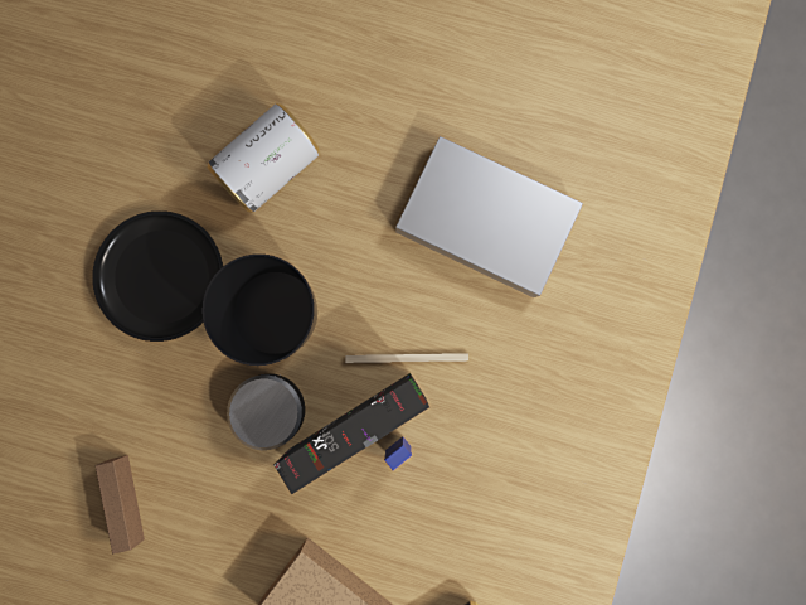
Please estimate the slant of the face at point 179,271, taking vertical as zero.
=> 90 deg
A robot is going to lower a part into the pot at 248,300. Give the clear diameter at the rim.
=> 11 cm
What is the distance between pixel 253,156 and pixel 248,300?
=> 17 cm
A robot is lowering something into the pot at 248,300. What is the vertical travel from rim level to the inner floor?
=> 9 cm
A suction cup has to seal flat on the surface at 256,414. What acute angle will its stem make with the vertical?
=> 0 deg
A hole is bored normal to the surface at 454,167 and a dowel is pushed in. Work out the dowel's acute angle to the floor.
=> 90 deg
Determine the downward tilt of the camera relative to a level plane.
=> 87 deg
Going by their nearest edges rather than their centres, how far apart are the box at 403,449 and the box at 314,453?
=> 2 cm
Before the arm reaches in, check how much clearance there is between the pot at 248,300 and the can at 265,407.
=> 2 cm
